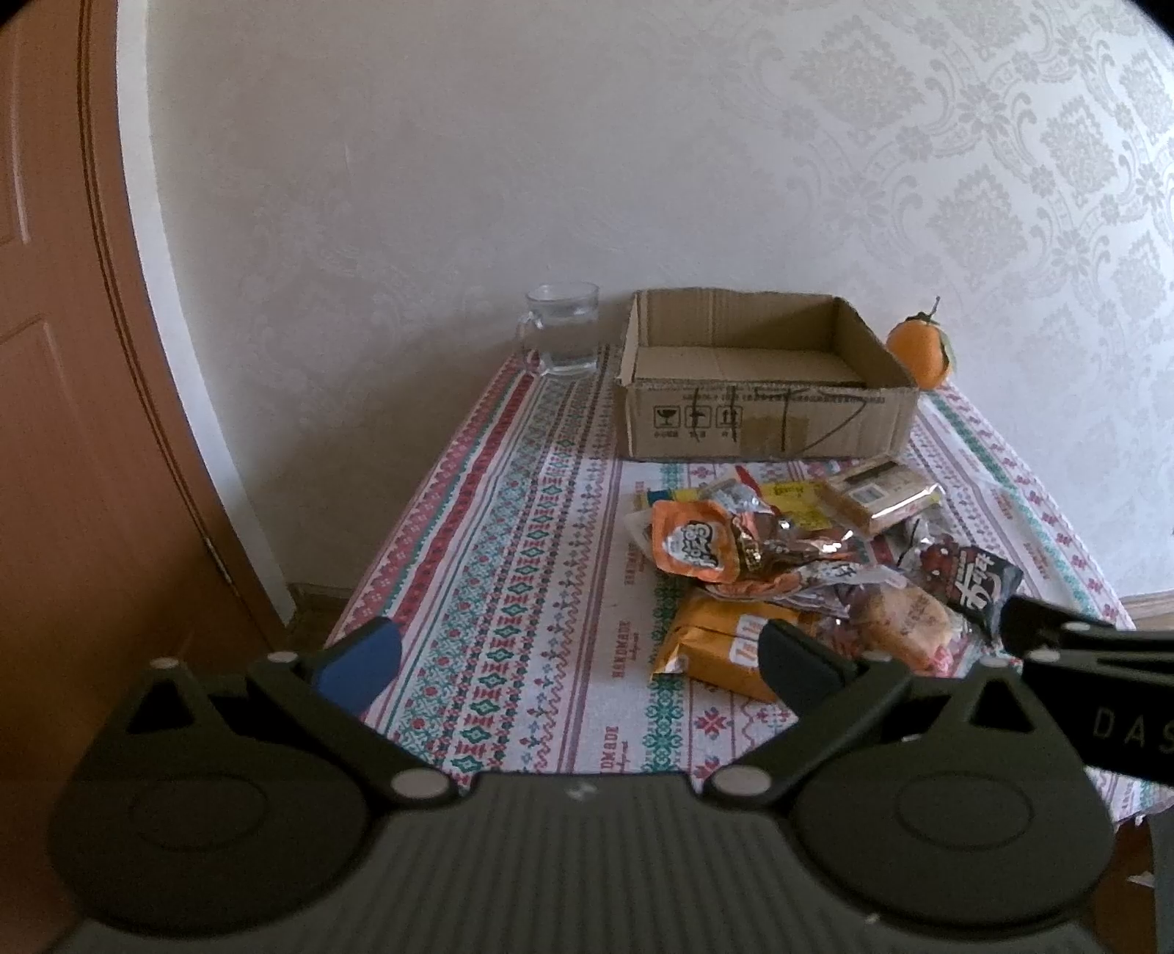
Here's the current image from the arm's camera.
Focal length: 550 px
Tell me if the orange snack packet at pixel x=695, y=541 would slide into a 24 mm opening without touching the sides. no
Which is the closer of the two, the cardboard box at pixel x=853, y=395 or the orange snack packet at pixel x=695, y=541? the orange snack packet
